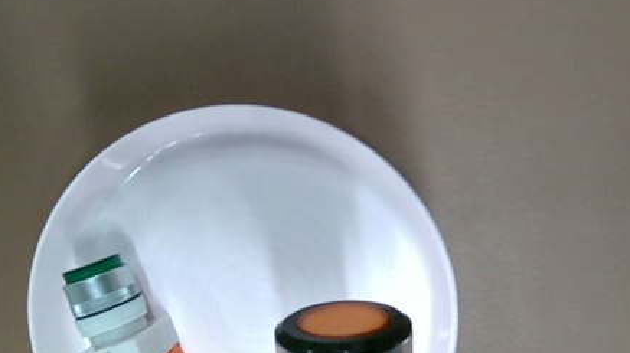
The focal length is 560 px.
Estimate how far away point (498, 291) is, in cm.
26.1
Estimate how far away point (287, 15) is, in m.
0.24
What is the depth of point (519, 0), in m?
0.25
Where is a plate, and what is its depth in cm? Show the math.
Position in the image: (247, 215)
Edge pixels: (30, 338), (432, 220)
Apparent size = sqrt((432 - 30)^2 + (338 - 220)^2) = 419 px
Physical size ≈ 17.9 cm
Distance from the camera = focal length * physical size / apparent size = 560 * 17.9 / 419 = 23.9 cm
